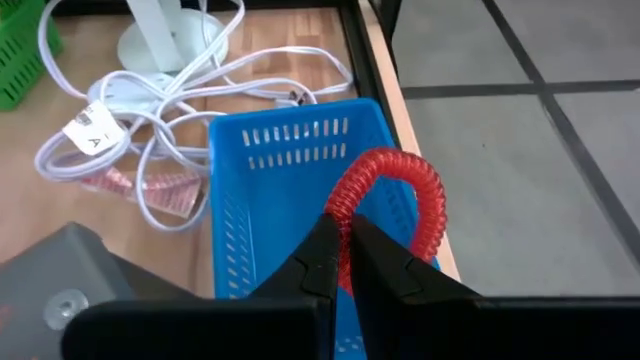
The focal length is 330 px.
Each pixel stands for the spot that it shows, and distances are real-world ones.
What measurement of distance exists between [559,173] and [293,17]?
4.345 feet

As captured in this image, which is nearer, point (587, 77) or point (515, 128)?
point (515, 128)

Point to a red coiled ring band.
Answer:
(392, 204)

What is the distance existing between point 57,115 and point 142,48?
0.096 m

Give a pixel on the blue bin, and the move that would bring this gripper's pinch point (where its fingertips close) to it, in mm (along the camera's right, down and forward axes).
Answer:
(271, 190), offset (-46, -9, 139)

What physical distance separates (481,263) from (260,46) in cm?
102.8

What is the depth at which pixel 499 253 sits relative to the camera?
108.2cm

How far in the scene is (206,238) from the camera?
0.233m

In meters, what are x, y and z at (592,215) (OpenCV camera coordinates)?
(0.999, 0.136, 1.168)

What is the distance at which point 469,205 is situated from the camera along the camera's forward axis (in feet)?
3.831

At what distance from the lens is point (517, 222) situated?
1.142 metres

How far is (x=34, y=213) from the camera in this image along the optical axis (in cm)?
23.6

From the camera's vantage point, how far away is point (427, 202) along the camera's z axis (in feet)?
0.388

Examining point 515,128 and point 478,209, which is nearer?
point 478,209

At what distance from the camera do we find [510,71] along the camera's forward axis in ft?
5.013

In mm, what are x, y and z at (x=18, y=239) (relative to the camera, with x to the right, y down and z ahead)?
(-210, 43, 227)

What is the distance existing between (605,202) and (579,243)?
0.231 metres

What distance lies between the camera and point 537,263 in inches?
42.13

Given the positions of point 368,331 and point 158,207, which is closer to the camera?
point 368,331
